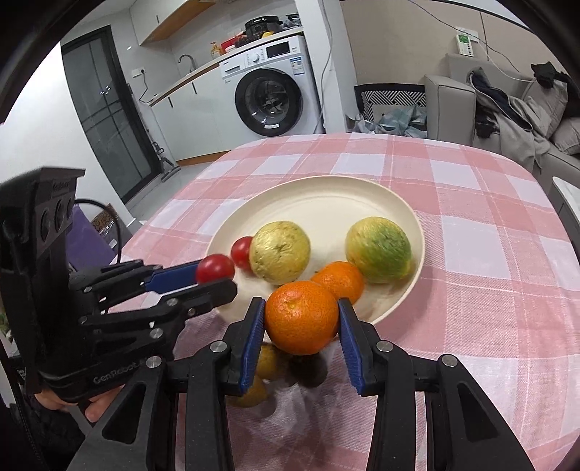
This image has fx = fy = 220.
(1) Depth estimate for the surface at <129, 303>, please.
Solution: 22 cm
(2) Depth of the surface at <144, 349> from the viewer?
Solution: 8 cm
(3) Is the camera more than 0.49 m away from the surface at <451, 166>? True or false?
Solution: false
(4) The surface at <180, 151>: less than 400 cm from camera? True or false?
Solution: true
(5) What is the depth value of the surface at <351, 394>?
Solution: 12 cm
